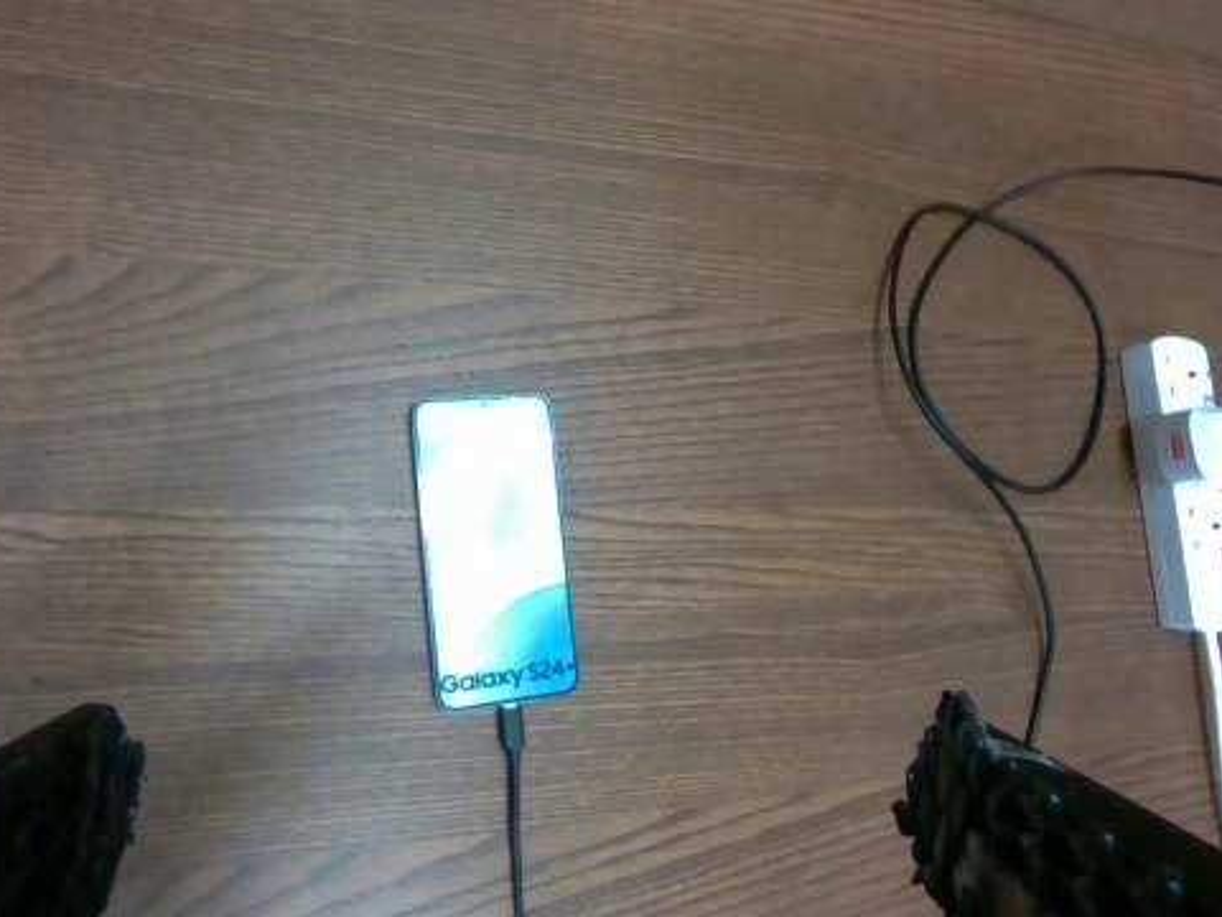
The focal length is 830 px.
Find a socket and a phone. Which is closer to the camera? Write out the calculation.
Socket: pixel (1200, 584), depth ≈ 56.2 cm
Phone: pixel (487, 434), depth ≈ 43.4 cm
Depths: 43.4 < 56.2
Closer to the camera: phone
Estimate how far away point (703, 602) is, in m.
0.470
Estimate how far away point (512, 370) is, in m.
0.453
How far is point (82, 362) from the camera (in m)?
0.387
